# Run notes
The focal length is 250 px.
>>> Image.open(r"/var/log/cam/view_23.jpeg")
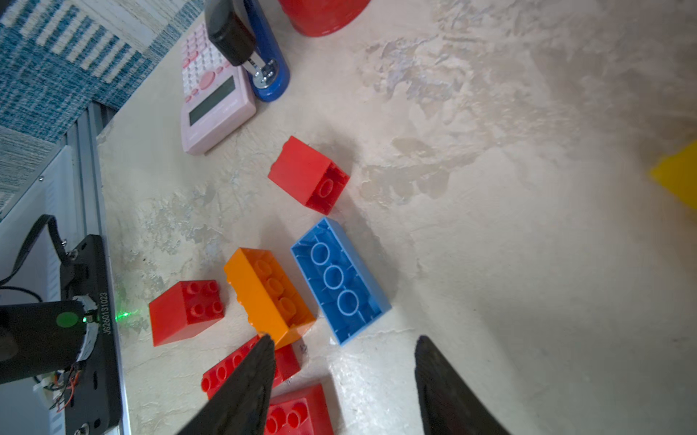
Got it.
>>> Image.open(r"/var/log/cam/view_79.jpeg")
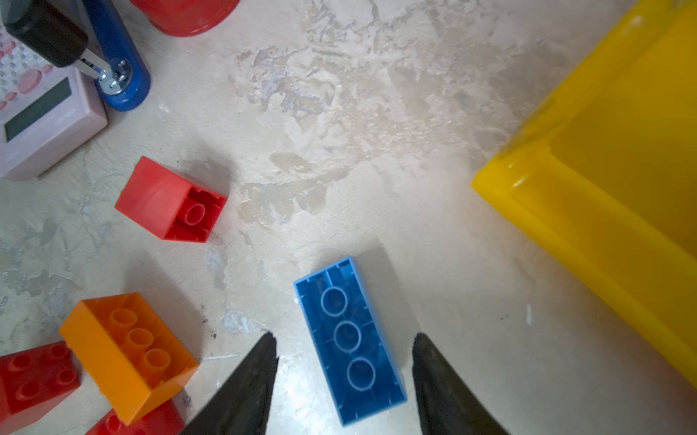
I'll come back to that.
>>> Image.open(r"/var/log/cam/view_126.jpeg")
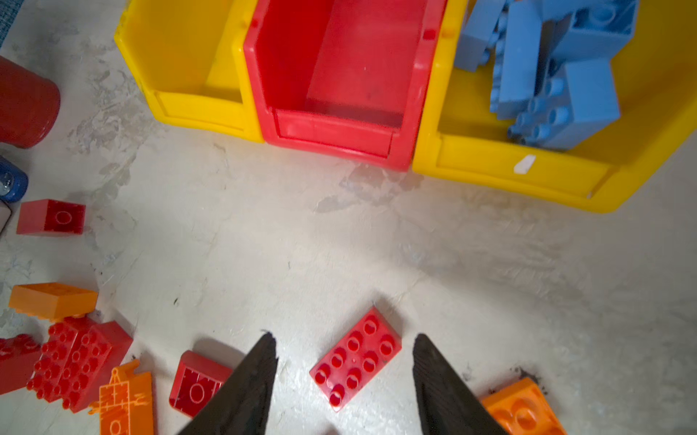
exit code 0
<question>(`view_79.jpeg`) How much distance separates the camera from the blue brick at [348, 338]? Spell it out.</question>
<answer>Twelve centimetres</answer>
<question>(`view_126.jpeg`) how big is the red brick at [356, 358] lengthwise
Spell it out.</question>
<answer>Seven centimetres</answer>
